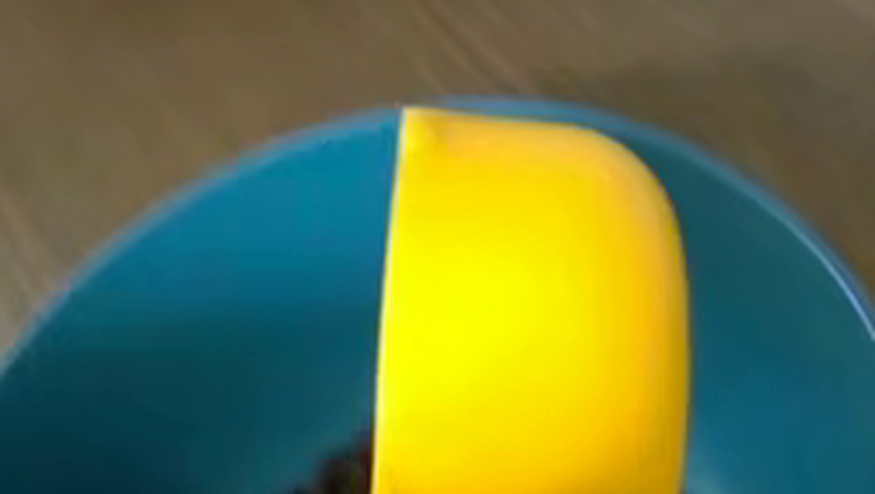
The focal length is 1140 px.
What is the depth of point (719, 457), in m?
0.217
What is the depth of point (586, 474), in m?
0.103
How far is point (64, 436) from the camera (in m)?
0.229
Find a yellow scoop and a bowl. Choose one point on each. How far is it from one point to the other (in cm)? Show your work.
Yellow scoop: at (533, 275), depth ≈ 10.6 cm
Bowl: at (176, 394), depth ≈ 24.5 cm
Gap across the image ≈ 6.2 cm
Depth gap = 24.5 - 10.6 = 13.9 cm
Distance = √(gap across the image² + depth gap²) = √(6.2² + 13.9²) = 15.2 cm
